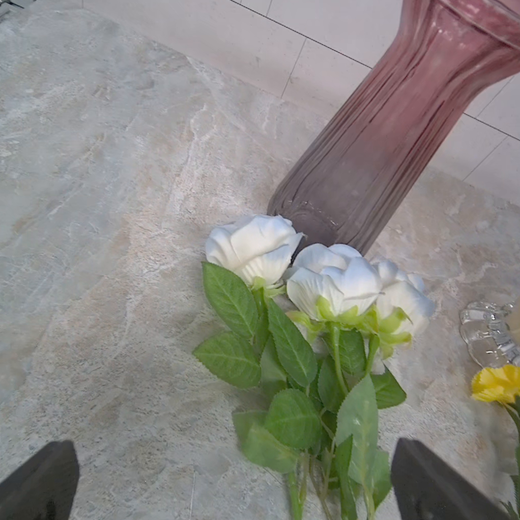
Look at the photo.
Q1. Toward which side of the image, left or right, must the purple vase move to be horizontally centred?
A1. Left.

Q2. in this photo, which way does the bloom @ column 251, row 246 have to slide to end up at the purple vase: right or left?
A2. Right.

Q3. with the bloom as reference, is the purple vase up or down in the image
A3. Up.

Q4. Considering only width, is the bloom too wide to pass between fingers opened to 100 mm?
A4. No.

